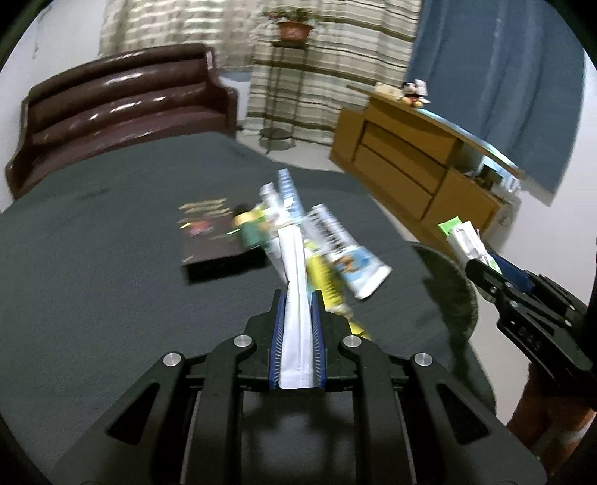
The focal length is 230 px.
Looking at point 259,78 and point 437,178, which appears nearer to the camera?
point 437,178

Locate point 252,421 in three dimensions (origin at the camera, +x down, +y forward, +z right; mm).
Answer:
(114, 110, -30)

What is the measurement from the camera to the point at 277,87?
5.629ft

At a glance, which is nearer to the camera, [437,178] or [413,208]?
[437,178]

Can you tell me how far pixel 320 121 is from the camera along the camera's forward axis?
6.402ft

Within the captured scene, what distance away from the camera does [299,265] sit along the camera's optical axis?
0.388 ft

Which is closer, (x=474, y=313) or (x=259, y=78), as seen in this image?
(x=474, y=313)

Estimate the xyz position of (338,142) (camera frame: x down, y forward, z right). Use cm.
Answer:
(-78.1, 167.9, 30.9)

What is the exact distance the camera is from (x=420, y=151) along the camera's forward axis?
1.07 metres

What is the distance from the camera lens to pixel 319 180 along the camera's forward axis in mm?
345

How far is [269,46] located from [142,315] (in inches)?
90.78

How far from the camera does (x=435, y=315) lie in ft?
0.63

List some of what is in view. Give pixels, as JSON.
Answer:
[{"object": "dark counter", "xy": [93, 280]}]

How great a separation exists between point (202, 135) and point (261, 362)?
55.1 centimetres

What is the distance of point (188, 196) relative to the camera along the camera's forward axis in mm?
266

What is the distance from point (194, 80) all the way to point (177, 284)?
85.71 inches

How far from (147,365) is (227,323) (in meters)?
0.07

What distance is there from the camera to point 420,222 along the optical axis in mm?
1203
